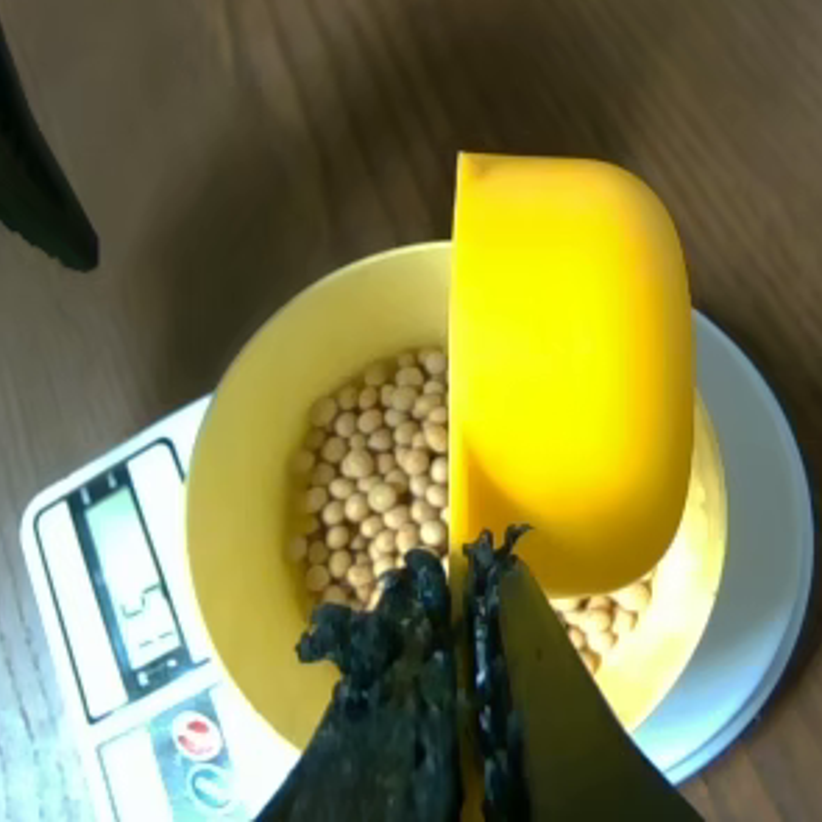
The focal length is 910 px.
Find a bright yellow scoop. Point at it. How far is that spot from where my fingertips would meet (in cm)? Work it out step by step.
Where the fingertips would meet: at (430, 647), depth: about 9.5 cm
Bright yellow scoop: at (567, 324), depth: about 11.5 cm
Ahead = object depth - fingertip depth = 11.5 - 9.5 = 2.0 cm
Right of the fingertips: about 1.7 cm
Down from the fingertips: about -3.4 cm
Straight-line distance = sqrt(ahead^2 + right^2 + down^2) = sqrt(2.0^2 + 1.7^2 + (-3.4)^2) = 4.3 cm
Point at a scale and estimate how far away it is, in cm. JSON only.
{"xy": [182, 756], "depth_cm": 24.9}
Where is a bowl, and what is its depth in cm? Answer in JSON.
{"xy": [369, 316], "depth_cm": 22.5}
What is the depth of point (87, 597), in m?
0.27
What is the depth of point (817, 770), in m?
0.23
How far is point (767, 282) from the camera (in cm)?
28.0
